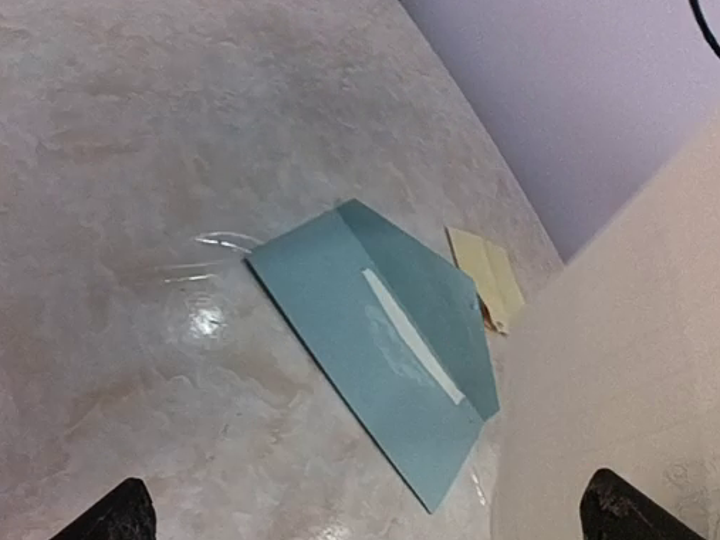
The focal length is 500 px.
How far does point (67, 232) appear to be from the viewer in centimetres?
23.7

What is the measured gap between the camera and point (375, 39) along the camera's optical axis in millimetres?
611

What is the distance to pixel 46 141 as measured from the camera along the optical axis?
24.7 cm

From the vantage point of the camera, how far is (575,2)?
2.205 ft

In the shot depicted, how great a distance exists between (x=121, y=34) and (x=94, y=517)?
0.353 metres

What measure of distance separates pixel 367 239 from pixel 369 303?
0.057 metres

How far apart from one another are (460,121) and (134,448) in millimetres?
595

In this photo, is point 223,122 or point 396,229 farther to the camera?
point 396,229

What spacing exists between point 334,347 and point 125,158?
181 millimetres

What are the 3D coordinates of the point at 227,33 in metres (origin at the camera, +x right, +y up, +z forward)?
(-0.118, 0.211, 0.405)

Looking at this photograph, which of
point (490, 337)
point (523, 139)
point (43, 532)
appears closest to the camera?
point (43, 532)

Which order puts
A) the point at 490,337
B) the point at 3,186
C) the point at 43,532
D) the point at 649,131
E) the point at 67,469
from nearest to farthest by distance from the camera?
the point at 43,532 → the point at 67,469 → the point at 3,186 → the point at 490,337 → the point at 649,131

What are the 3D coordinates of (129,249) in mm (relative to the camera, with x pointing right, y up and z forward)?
(-128, 11, 260)

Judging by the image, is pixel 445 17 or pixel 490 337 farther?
pixel 445 17

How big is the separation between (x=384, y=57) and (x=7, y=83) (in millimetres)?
461

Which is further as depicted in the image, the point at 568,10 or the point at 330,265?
the point at 568,10

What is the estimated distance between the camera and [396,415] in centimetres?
34.0

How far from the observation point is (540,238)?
2.220ft

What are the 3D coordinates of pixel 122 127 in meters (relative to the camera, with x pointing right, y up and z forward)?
(-0.152, 0.091, 0.289)

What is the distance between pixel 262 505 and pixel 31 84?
28.4cm

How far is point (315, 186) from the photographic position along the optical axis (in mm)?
393

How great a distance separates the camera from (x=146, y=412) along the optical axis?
22.8cm

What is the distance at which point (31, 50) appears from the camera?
25.9 centimetres
